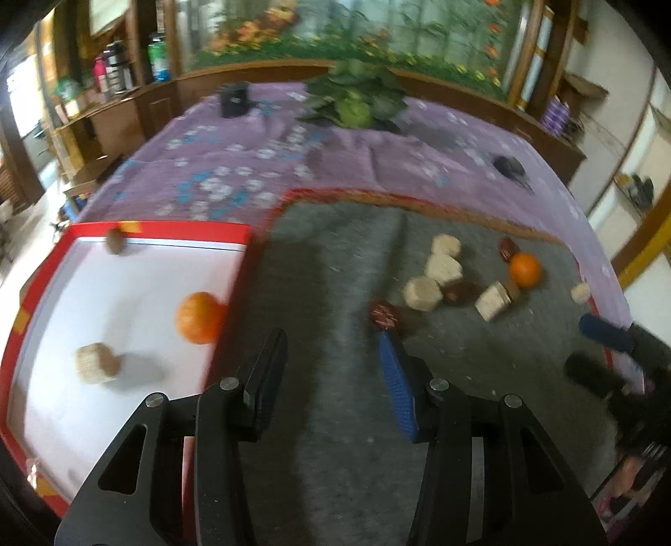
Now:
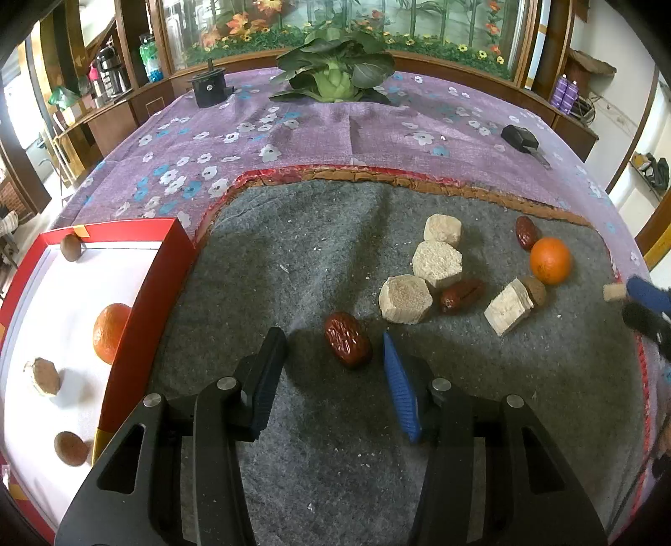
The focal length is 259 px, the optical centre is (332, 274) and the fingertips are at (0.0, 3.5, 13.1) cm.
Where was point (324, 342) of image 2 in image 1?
[370, 322]
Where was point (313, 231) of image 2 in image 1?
[353, 242]
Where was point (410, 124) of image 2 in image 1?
[418, 155]
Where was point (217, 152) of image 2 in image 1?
[255, 166]
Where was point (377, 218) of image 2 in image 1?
[399, 235]
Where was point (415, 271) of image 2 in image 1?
[428, 274]
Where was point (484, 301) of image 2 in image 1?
[475, 297]
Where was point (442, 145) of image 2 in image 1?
[444, 175]
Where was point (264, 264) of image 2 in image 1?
[319, 266]
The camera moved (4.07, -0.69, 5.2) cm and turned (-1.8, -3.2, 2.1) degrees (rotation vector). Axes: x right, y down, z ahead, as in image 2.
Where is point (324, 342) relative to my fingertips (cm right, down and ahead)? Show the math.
Same point in image 1: (370, 322)
Lens distortion: small
Without the rotation = (370, 322) rotated by (1.8, 3.2, -2.1) degrees = (386, 312)
Parallax in x = 386 - 324 = 62 px
Pixels from centre = 386 - 332 = 54 px
Depth = (focal length × move right - pixels from centre × move ahead) / parallax = (259 × 4.07 - 54 × 5.2) / 62 = (1054.13 - 280.8) / 62 = 773.33 / 62 = 12.5 cm
Right of the camera = (x - centre x) × depth / focal length = (324 - 332) × 12.5 / 259 = -0.4 cm
Down from the camera = (y - centre y) × depth / focal length = (342 - 274) × 12.5 / 259 = 3.3 cm
Offset = (right, down, depth) - fingertips = (-0.4, 3.3, 12.5) - (0.0, 3.5, 13.1) = (-0.4, -0.2, -0.6) cm
Between the fingers? yes
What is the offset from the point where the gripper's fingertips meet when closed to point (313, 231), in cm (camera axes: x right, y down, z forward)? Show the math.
Same point in image 1: (353, 242)
Lens distortion: small
Without the rotation = (353, 242) rotated by (1.8, 3.2, -2.1) degrees = (366, 232)
Parallax in x = 366 - 313 = 53 px
Pixels from centre = 366 - 332 = 34 px
Depth = (focal length × move right - pixels from centre × move ahead) / parallax = (259 × 4.07 - 34 × 5.2) / 53 = (1054.13 - 176.8) / 53 = 877.33 / 53 = 16.6 cm
Right of the camera = (x - centre x) × depth / focal length = (313 - 332) × 16.6 / 259 = -1.2 cm
Down from the camera = (y - centre y) × depth / focal length = (231 - 274) × 16.6 / 259 = -2.8 cm
Offset = (right, down, depth) - fingertips = (-1.2, -2.8, 16.6) - (0.0, 3.5, 13.1) = (-1.2, -6.3, 3.5) cm
Between the fingers? no
